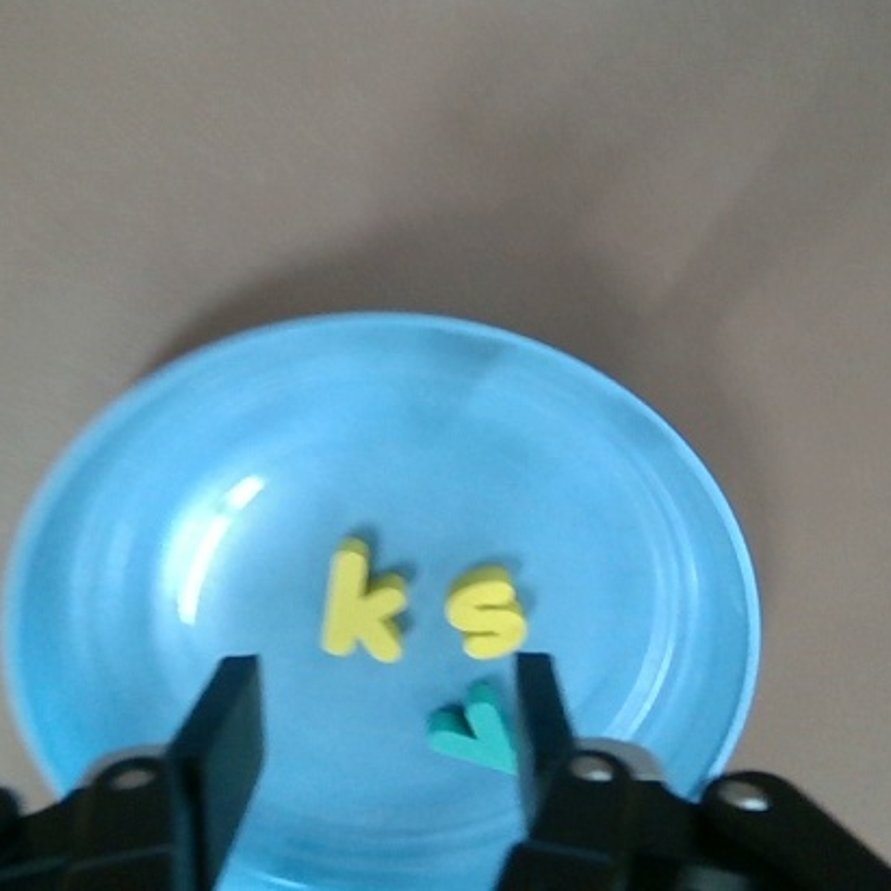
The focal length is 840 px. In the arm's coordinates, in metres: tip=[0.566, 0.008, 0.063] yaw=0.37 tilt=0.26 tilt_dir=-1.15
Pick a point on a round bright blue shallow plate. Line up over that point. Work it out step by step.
Round bright blue shallow plate: at (391, 566)
Going straight down, the gripper lands at: (398, 523)
Gap right in the image ≈ -0.003 m
Gap up in the image ≈ -0.014 m
Image right, in the arm's axes = (cos(yaw), sin(yaw)) = (cos(0.37), sin(0.37)) = (0.932, 0.362)
Image up, in the arm's axes = (-sin(yaw), cos(yaw)) = (-0.362, 0.932)
Move = gap right × image right + gap up × image up = -0.003 × (0.932, 0.362) + (-0.014) × (-0.362, 0.932) = (0.002, -0.014) m
Target = tip + move = (0.566, 0.008) + (0.002, -0.014) = (0.568, -0.006) m
Distance to move = √(0.002² + (-0.014)²) = 0.014 m
Lined up before the move (within 0.02 m)? 0.014 < 0.02, so yes
